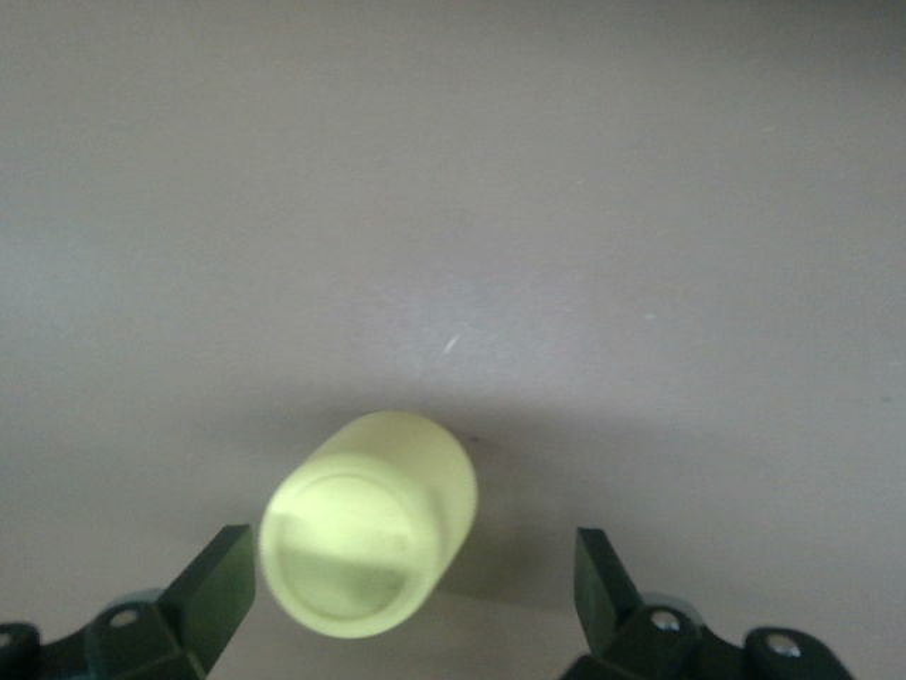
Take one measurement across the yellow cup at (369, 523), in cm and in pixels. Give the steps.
Physical span ~ 5.6 cm
Opposite edges: (293, 473), (442, 572)
Span in the image = sqrt((442 - 293)**2 + (572 - 473)**2) = 179 px
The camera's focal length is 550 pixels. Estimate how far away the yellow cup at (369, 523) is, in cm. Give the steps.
Depth = focal length * physical span / span in the image = 550 * 5.6 / 179 = 17.2 cm
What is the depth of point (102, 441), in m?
0.259
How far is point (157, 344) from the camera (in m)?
0.262
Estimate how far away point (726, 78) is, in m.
0.258
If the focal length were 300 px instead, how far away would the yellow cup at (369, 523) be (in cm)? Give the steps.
Depth = focal length * physical span / span in the image = 300 * 5.6 / 179 = 9.4 cm
